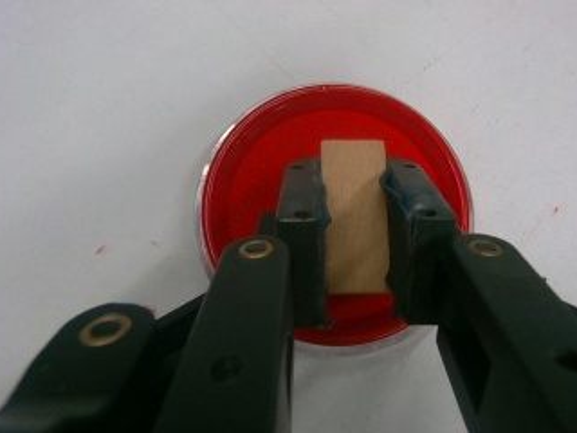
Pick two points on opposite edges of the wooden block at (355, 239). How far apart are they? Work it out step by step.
Real size ~ 3.8 cm
Endpoints: (352, 142), (358, 293)
Size in the image = sqrt((358 - 352)**2 + (293 - 142)**2) = 151 px
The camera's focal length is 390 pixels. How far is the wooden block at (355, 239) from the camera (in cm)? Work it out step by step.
Distance = focal length * real size / size in the image = 390 * 3.8 / 151 = 9.8 cm
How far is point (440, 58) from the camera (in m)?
0.140
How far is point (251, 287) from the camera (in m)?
0.065
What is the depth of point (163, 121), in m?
0.126
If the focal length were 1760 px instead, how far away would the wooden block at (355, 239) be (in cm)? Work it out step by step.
Distance = focal length * real size / size in the image = 1760 * 3.8 / 151 = 44.3 cm
